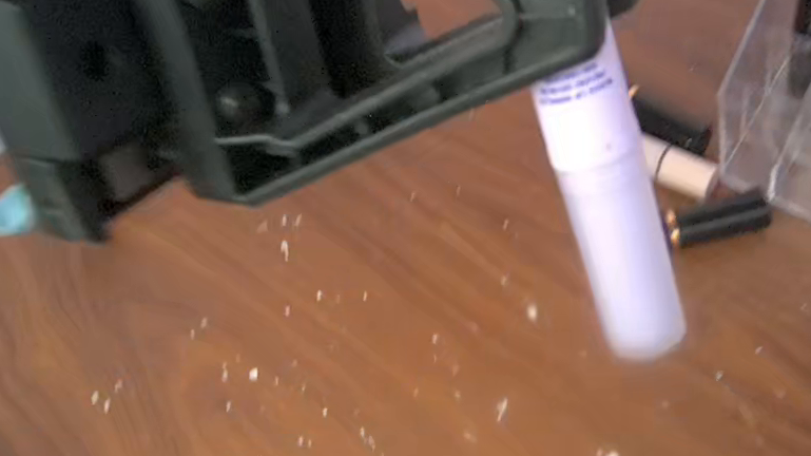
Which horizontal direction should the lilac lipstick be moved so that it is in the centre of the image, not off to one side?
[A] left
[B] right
[A]
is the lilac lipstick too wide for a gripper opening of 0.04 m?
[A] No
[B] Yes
[A]
